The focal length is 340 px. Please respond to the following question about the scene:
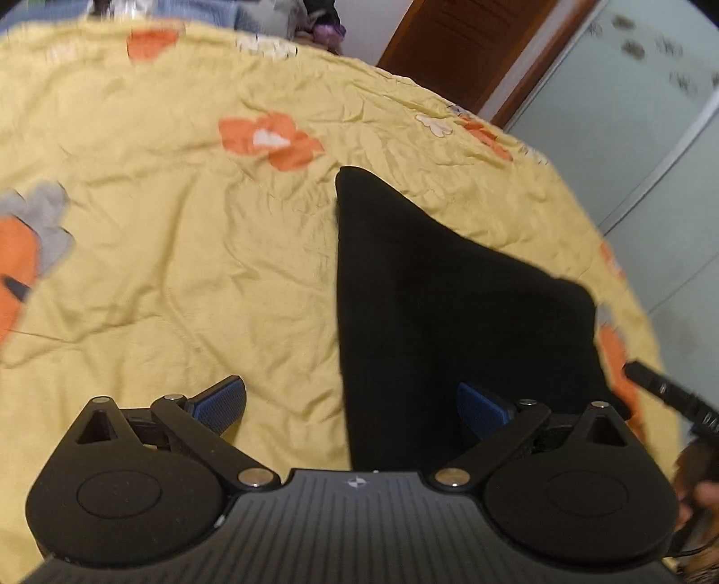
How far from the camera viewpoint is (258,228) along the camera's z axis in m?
0.198

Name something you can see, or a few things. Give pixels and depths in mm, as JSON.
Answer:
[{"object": "yellow flowered bedspread", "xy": [180, 247], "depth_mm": 167}]

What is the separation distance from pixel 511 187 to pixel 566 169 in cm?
81.3

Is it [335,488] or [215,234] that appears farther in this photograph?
[215,234]

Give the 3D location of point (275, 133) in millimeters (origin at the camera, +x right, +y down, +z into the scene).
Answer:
(-71, -149, 264)

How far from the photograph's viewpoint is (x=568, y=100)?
3.073ft

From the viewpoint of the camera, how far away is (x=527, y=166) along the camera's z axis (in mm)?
524

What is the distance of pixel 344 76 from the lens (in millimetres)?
424

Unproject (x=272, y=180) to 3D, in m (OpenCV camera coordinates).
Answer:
(-0.060, -0.088, 0.227)

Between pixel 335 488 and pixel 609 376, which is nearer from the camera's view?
pixel 335 488

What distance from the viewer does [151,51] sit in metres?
0.283

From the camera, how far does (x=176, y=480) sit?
53mm

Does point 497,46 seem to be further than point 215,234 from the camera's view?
Yes

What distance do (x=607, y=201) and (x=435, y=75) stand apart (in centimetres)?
181.8

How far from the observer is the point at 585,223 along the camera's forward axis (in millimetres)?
514

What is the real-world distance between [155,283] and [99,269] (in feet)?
0.113

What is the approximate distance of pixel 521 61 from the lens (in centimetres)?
175.8

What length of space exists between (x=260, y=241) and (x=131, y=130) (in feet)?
0.524
